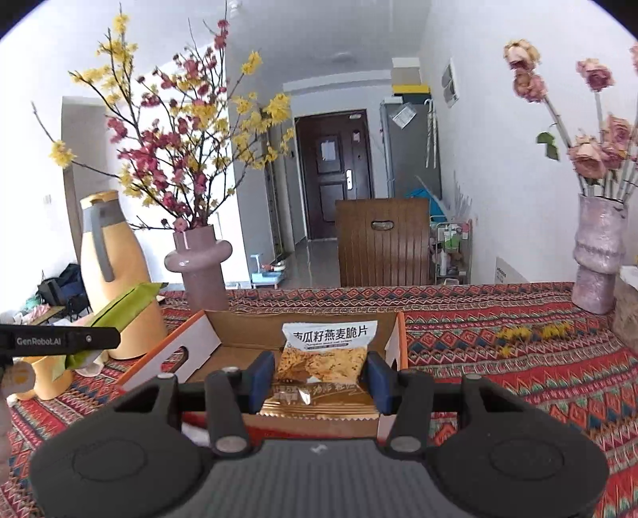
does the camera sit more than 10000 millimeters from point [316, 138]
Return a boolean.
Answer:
False
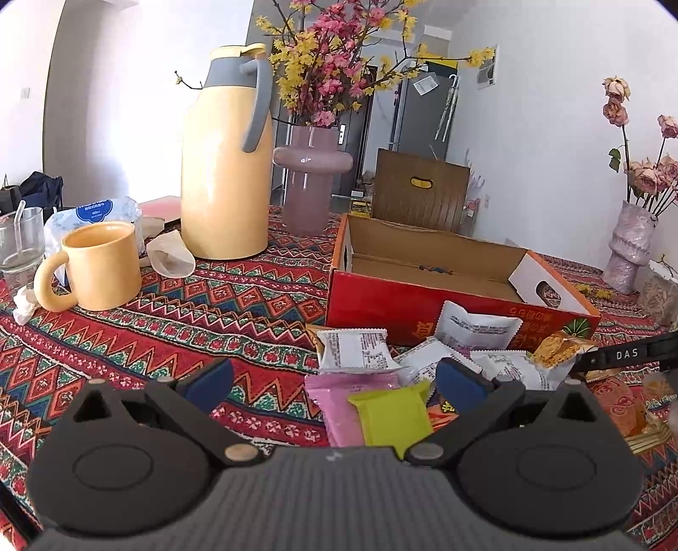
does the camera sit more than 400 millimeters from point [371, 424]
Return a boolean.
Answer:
False
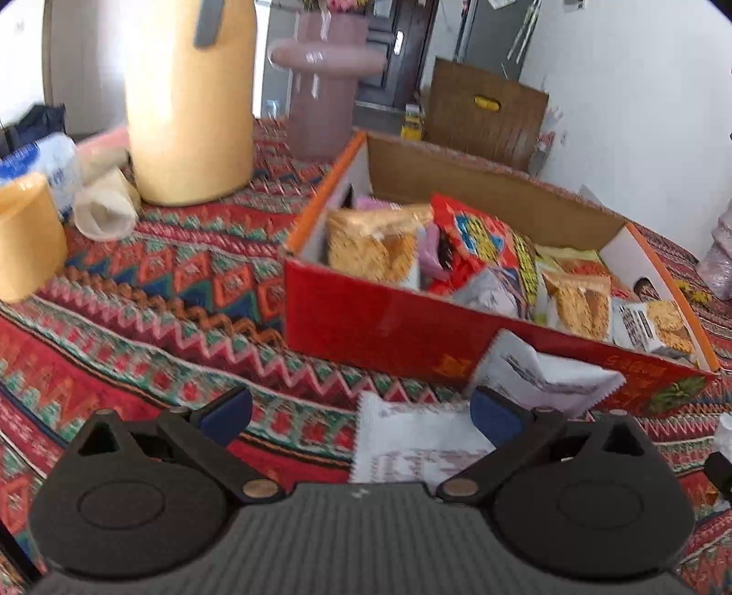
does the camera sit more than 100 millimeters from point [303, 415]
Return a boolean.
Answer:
True
